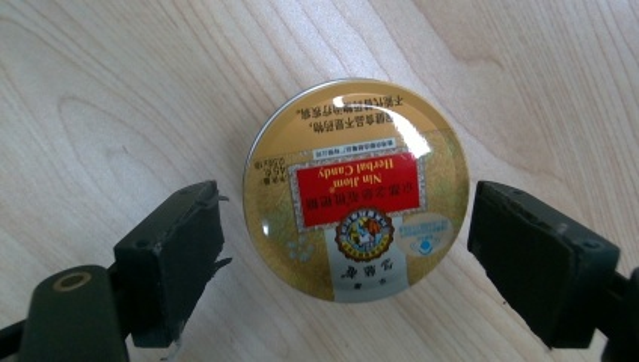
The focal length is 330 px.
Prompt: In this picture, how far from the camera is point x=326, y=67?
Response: Approximately 11.1 cm.

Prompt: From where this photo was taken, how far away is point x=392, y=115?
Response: Approximately 8.0 cm.

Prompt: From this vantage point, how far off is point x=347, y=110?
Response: Approximately 7.9 cm.

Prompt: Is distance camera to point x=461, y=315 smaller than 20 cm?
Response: Yes.

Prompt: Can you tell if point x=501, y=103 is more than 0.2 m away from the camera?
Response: No.

